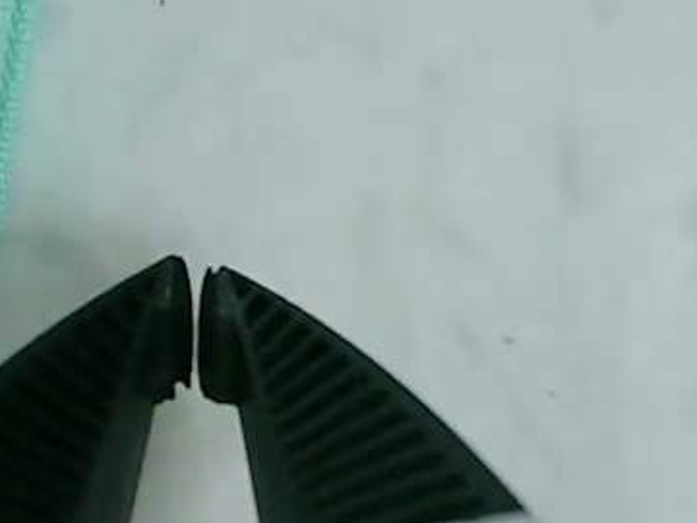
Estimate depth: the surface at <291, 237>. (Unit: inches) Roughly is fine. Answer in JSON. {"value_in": 7}
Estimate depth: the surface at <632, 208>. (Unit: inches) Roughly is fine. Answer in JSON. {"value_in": 7}
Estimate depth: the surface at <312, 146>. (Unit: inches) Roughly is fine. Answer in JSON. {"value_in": 7}
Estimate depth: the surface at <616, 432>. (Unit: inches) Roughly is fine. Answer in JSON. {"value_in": 7}
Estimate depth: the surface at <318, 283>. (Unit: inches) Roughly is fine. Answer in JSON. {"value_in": 7}
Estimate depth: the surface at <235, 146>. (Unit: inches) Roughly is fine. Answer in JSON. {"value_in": 7}
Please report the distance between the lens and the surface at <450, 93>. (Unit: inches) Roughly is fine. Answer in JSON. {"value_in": 7}
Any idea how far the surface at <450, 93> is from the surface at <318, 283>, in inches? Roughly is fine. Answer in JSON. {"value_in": 2}
